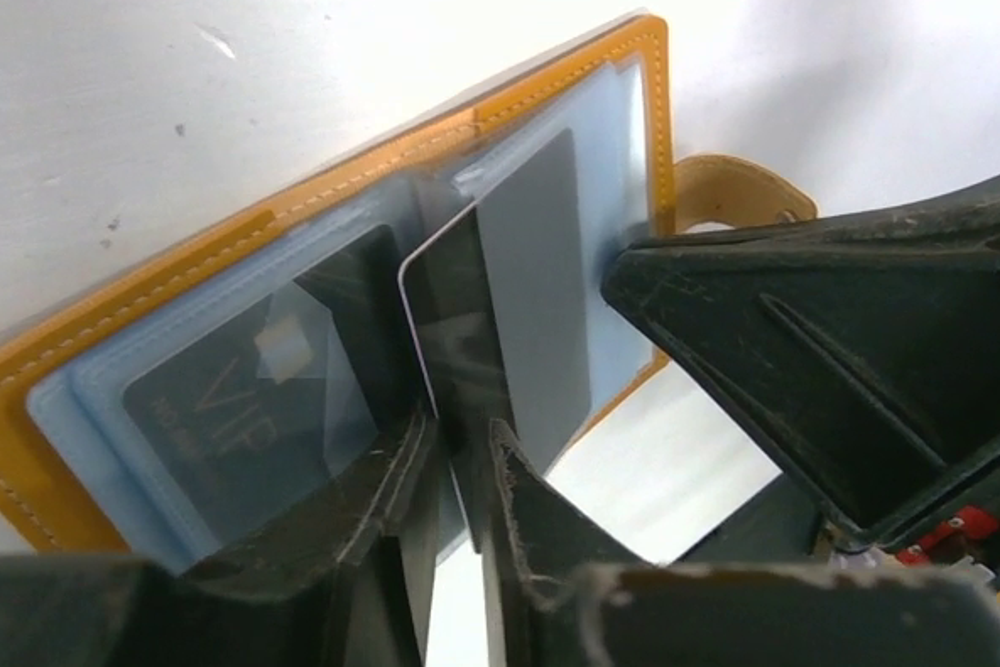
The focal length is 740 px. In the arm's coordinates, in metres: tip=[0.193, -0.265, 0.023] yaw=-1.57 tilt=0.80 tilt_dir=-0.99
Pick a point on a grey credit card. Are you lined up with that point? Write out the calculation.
Grey credit card: at (534, 299)
Going straight down, the gripper lands at: (443, 419)
Gap right in the picture ≈ 0.028 m
Gap up in the picture ≈ 0.018 m
Picture right, in the arm's axes = (cos(yaw), sin(yaw)) = (cos(-1.57), sin(-1.57)) = (0.001, -1.000)
Picture up, in the arm's axes = (-sin(yaw), cos(yaw)) = (1.000, 0.001)
Move = gap right · picture right + gap up · picture up = 0.028 · (0.001, -1.000) + 0.018 · (1.000, 0.001) = (0.018, -0.028) m
Target = tip + move = (0.193, -0.265) + (0.018, -0.028) = (0.211, -0.293) m
Length of the move = √(0.018² + (-0.028)²) = 0.033 m
Lined up (within 0.02 m)? 0.033 ≥ 0.02, so no
